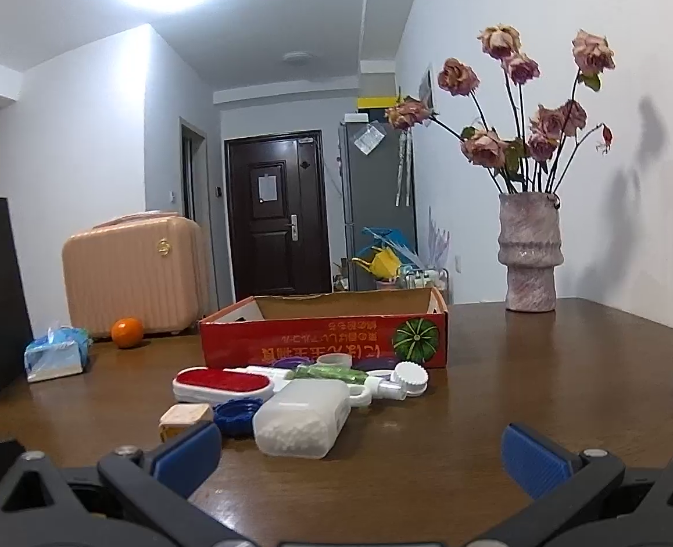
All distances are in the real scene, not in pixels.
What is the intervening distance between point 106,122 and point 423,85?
7.486 feet

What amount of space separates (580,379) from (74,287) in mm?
913

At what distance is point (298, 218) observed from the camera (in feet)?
16.76

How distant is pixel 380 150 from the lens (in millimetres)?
3294

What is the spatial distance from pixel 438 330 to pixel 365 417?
0.543 ft

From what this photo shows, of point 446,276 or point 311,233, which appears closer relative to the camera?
point 446,276

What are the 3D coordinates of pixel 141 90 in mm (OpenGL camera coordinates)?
(-1453, 1389, -2789)

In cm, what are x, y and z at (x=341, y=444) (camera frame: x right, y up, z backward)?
(0.3, -14.3, -34.3)

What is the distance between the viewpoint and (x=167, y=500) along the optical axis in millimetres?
65

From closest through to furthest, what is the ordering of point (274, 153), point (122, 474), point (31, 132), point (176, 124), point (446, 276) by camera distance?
point (122, 474)
point (446, 276)
point (31, 132)
point (176, 124)
point (274, 153)

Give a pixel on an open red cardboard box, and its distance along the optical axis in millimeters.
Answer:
(324, 337), 531 millimeters

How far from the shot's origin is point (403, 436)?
13.72 inches

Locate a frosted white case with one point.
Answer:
(304, 418)

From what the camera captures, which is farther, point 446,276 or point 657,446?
point 446,276

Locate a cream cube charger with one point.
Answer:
(186, 418)

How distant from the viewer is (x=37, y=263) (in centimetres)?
285.3

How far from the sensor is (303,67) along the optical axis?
4279 mm

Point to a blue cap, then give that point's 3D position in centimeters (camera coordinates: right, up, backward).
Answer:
(237, 415), at (-9.1, -12.7, -36.9)

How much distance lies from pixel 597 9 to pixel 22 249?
12.418 ft

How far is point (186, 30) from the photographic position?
9.909 ft

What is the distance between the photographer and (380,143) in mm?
3287
